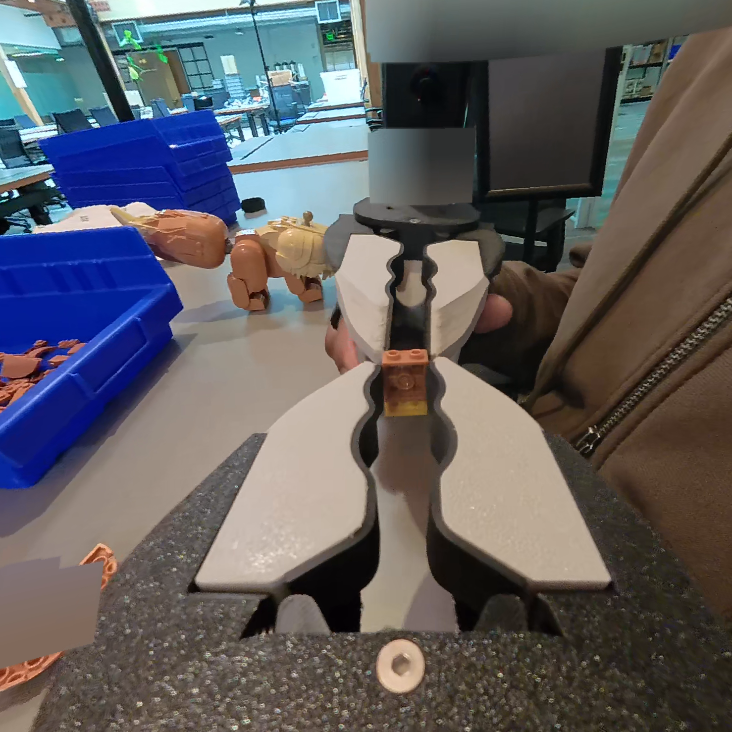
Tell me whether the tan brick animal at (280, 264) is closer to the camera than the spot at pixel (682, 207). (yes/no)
No.
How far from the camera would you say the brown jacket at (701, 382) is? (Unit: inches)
About 5.3 inches.
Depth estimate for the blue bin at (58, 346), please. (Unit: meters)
About 0.428 meters.
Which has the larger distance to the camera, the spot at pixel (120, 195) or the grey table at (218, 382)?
The spot at pixel (120, 195).
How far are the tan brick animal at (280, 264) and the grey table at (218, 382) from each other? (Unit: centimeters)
About 13.8 centimeters.
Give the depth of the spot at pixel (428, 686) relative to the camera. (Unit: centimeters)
About 4.5 centimeters.
